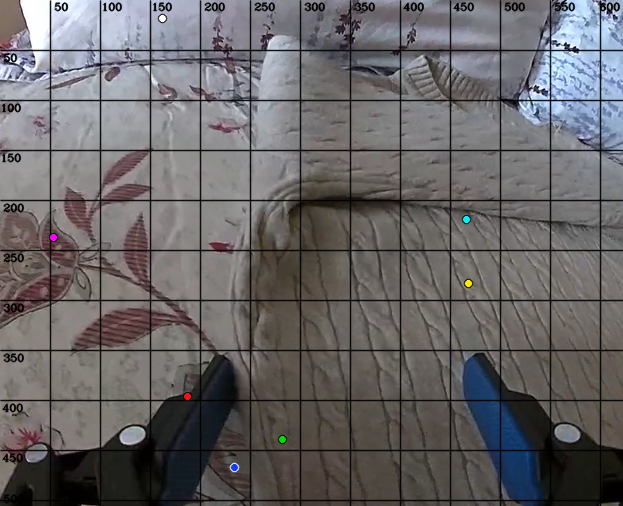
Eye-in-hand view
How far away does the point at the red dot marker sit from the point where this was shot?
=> 0.087 metres
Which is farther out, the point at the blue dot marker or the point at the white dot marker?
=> the point at the white dot marker
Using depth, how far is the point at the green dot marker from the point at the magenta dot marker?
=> 0.142 metres
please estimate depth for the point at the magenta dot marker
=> 0.148 metres
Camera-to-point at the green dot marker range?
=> 0.101 metres
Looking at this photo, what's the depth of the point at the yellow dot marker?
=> 0.159 metres
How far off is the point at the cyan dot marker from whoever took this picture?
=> 0.191 metres
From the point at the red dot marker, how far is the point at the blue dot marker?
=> 0.036 metres
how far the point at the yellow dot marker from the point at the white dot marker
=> 0.284 metres
